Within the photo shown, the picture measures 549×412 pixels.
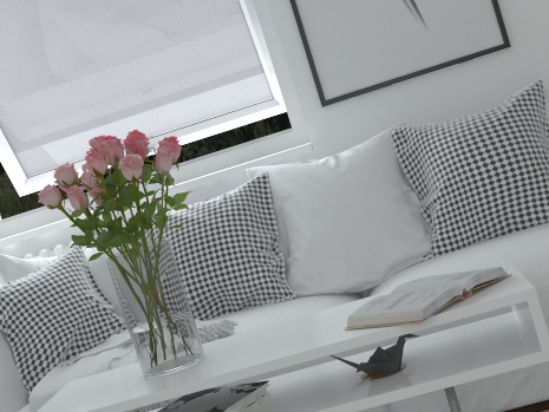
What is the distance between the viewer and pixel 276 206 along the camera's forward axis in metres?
3.66

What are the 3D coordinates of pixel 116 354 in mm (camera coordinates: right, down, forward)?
(-490, 461, 3211)

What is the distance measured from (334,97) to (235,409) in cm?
182

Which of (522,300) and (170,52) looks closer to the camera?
(522,300)

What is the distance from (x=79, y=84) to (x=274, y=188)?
1212 millimetres

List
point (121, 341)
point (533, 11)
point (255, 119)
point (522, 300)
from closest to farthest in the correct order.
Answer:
point (522, 300), point (121, 341), point (533, 11), point (255, 119)

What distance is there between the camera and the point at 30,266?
3.60 meters

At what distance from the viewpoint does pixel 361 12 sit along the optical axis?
3.96 m

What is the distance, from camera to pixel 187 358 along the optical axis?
2.51m

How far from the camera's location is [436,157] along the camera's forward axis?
3.51 metres

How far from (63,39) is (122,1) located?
0.30 m

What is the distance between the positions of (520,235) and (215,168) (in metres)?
1.39

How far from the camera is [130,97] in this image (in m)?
4.49

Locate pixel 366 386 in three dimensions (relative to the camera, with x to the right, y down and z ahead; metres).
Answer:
(0.21, 0.41, 2.39)

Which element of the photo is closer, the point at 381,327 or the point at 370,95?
the point at 381,327

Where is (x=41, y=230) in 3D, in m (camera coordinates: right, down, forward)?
(-0.92, 0.10, 4.07)

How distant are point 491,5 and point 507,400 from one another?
5.25 ft

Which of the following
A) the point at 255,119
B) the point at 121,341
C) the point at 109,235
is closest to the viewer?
the point at 109,235

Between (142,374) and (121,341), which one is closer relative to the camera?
(142,374)

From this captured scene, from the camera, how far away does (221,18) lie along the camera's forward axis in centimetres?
432

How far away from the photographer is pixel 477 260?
10.2ft

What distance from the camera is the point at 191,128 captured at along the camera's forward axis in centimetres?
458

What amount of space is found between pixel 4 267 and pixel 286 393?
145cm
